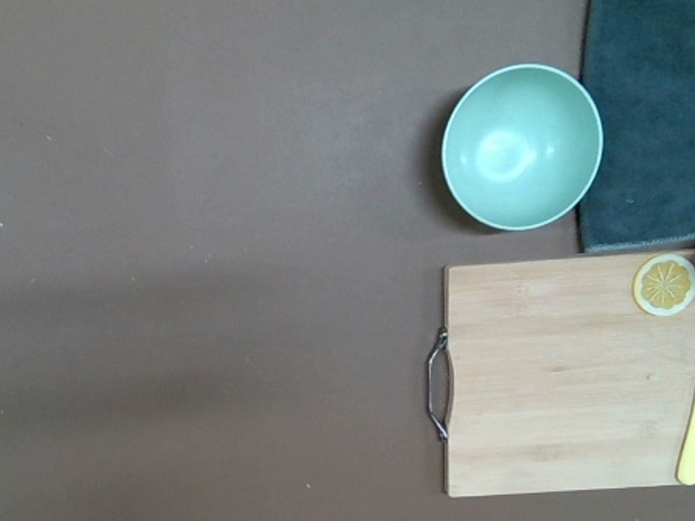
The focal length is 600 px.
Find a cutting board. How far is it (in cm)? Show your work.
Pixel: (572, 381)
Endpoints: (598, 255), (610, 488)
Size in the image = sqrt((610 - 598)^2 + (488 - 255)^2) = 233 px
Actual size ≈ 23.7 cm
Depth = focal length * actual size / size in the image = 600 * 23.7 / 233 = 61.0 cm
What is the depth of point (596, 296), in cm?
56.3
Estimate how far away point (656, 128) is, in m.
0.54
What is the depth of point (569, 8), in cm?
52.0
